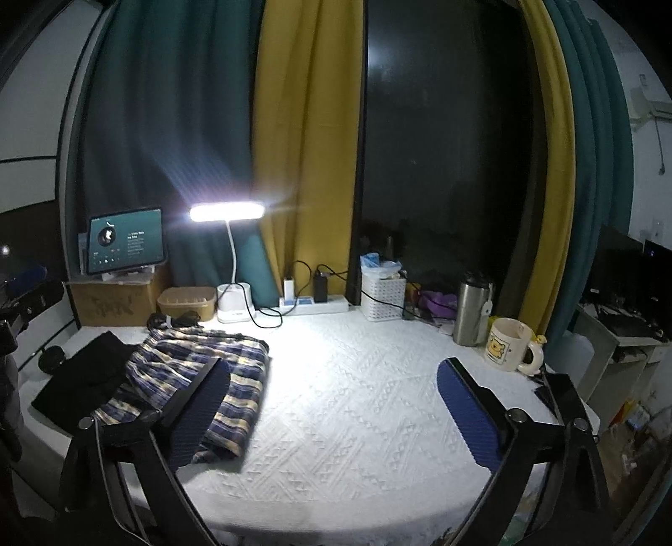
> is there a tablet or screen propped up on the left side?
yes, a lit screen is propped up on the left.
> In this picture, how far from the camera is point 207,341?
Approx. 45.0 centimeters
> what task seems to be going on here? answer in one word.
folding
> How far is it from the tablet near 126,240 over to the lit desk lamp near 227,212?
Approx. 33.5 centimeters
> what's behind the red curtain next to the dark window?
no red curtain, they're yellow and teal
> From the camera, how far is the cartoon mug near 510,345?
Approx. 42.1 centimeters
